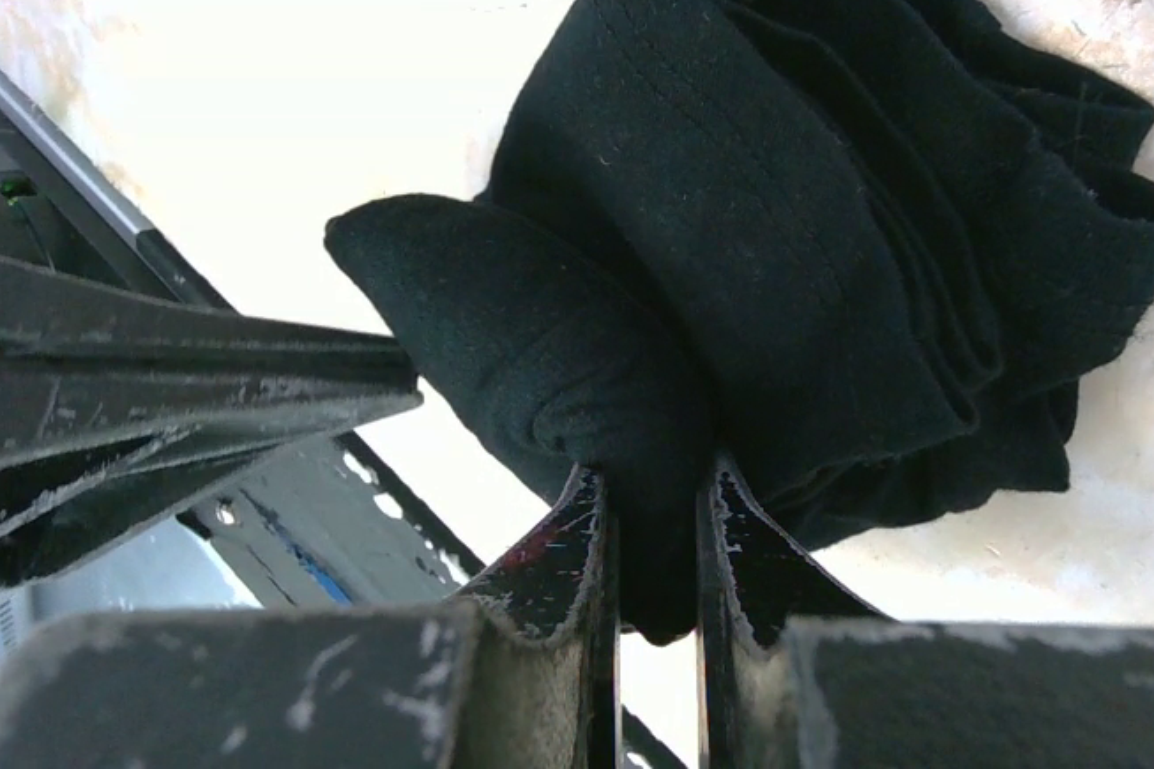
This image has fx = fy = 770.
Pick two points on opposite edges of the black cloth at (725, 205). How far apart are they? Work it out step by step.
Actual size: about 9.9 cm
Endpoints: (553, 40), (1021, 489)
Size in pixels = sqrt((1021 - 553)^2 + (489 - 40)^2) = 649 px
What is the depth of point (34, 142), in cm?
29.3
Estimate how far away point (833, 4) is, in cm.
10.7
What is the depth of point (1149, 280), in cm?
9.5
